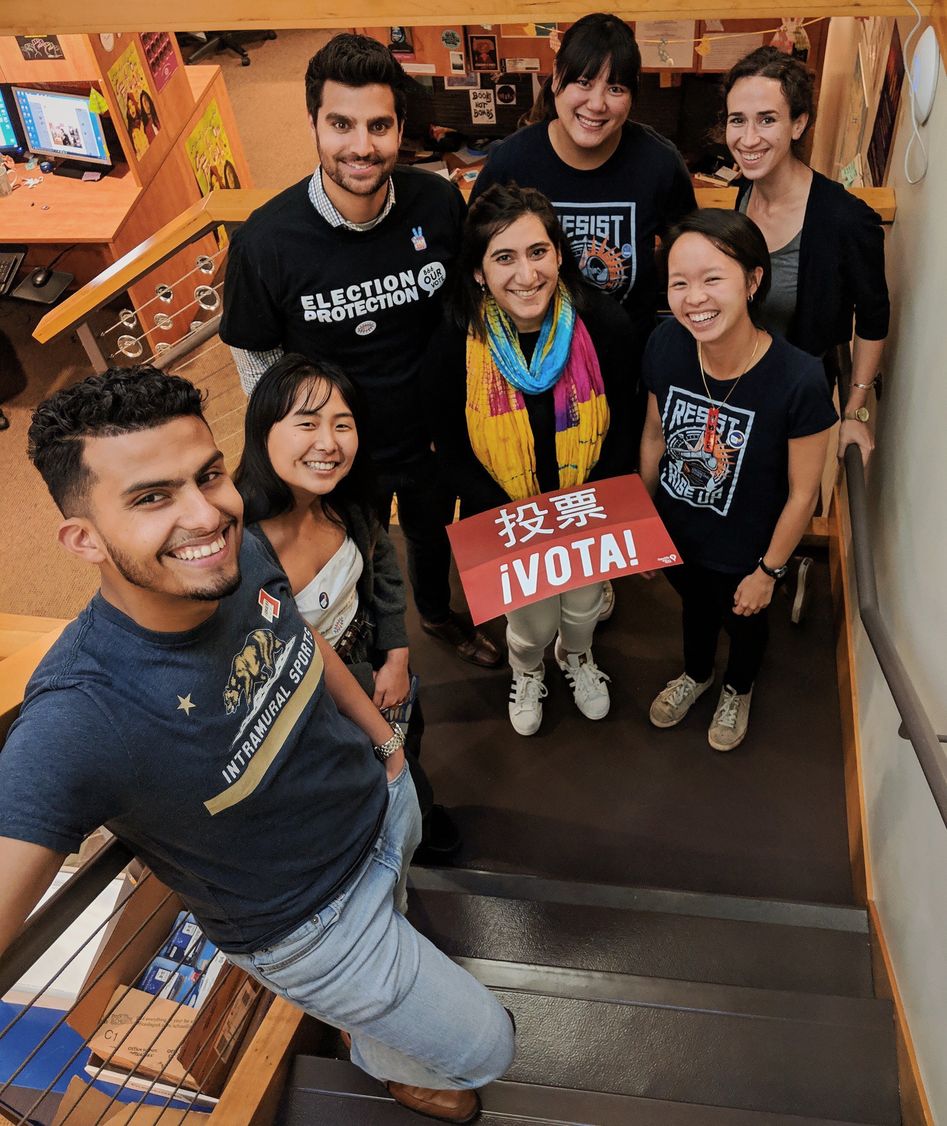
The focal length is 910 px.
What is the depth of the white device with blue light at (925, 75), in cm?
206.2
